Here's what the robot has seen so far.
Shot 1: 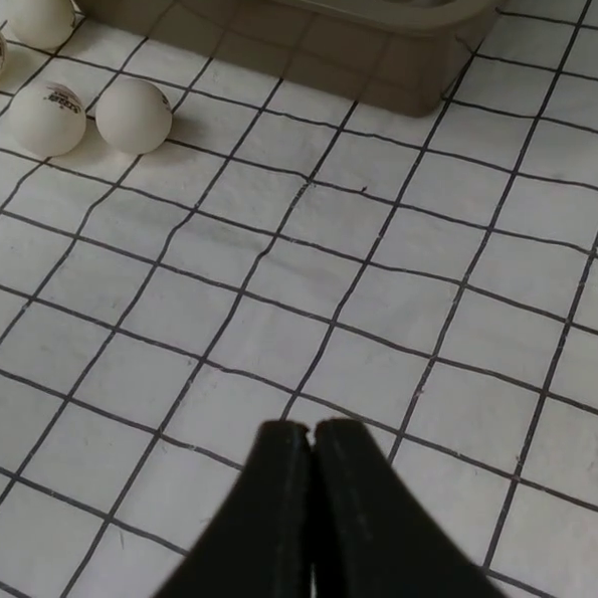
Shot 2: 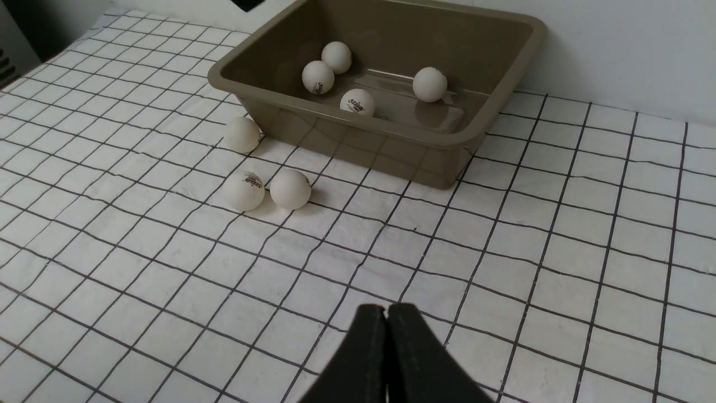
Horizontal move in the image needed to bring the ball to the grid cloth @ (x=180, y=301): left.
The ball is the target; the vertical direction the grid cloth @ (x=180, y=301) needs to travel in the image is up.
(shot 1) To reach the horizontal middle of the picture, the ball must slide right.
